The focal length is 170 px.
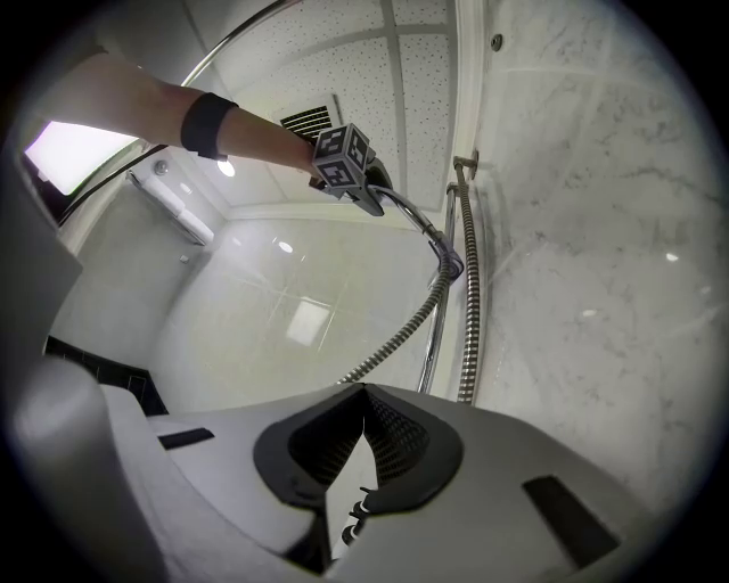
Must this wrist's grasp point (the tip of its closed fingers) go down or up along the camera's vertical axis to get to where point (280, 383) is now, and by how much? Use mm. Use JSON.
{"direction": "down", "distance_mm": 228}

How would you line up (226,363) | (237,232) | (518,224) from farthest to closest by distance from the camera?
(237,232) → (226,363) → (518,224)

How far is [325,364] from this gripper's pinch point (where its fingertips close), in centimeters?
42.7

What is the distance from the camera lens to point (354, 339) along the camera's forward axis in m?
0.51

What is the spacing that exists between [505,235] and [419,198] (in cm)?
51.3

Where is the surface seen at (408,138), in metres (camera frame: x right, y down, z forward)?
(0.125, -0.468, 0.399)

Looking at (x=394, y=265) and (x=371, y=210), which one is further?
(x=394, y=265)

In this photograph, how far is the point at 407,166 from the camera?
486 mm

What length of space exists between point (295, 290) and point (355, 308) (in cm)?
24.9

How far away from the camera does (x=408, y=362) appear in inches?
17.87

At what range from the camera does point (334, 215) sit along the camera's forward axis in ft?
2.44

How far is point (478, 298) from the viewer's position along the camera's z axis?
180mm

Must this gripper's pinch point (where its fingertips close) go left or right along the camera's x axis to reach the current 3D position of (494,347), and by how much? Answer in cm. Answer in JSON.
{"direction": "right", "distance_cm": 13.3}

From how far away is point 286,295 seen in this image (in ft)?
2.03

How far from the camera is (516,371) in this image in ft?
0.32

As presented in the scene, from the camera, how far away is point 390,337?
493 millimetres

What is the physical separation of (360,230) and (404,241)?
0.20 meters

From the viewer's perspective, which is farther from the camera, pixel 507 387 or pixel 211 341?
pixel 211 341

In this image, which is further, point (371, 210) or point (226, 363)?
point (226, 363)

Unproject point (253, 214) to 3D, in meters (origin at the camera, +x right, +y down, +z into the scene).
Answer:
(-0.705, -0.504, 0.902)

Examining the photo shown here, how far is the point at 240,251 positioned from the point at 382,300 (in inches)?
32.23

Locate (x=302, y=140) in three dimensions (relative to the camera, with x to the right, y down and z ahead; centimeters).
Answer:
(-10.5, -25.5, 21.7)

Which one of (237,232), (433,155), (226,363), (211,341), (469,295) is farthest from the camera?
(237,232)

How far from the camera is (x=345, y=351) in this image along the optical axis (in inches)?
19.52

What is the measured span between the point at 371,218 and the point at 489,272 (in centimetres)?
59.5

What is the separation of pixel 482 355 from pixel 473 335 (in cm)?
2.4

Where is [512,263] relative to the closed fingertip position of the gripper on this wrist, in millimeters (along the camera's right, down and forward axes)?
(154, -85, 35)
